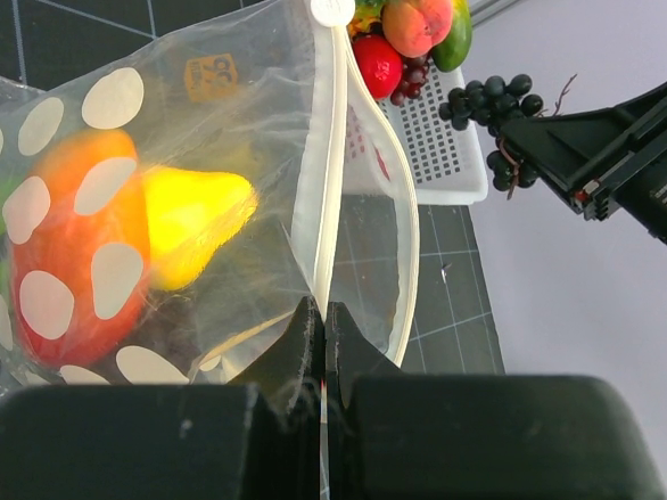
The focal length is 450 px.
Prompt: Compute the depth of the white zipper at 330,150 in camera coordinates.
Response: About 13.4 cm.

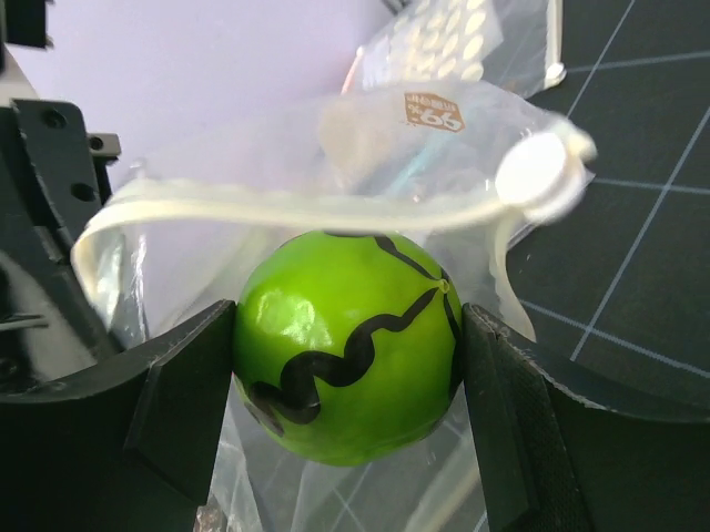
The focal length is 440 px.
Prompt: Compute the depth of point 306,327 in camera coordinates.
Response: About 11.3 cm.

